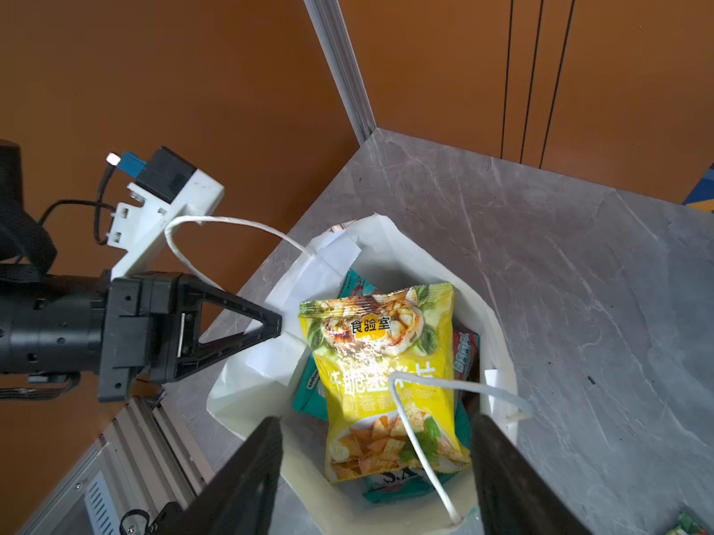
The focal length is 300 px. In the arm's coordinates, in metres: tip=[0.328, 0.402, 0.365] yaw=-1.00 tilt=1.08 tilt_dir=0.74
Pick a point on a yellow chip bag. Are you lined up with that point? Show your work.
Yellow chip bag: at (371, 335)
Spot straight below the gripper: (438, 456)
Offset right in the image ≈ -0.035 m
Offset up in the image ≈ 0.073 m
Image right, in the arm's axes = (cos(yaw), sin(yaw)) = (cos(-1.00), sin(-1.00)) = (0.540, -0.841)
Image up, in the arm's axes = (-sin(yaw), cos(yaw)) = (0.841, 0.540)
Move = offset right * image right + offset up * image up = -0.035 * (0.540, -0.841) + 0.073 * (0.841, 0.540) = (0.042, 0.069) m
Goal = tip + move = (0.328, 0.402) + (0.042, 0.069) = (0.370, 0.471) m
Length of the move = sqrt(0.042^2 + 0.069^2) = 0.081 m
Lined up (within 0.02 m)? 0.081 >= 0.02, so no
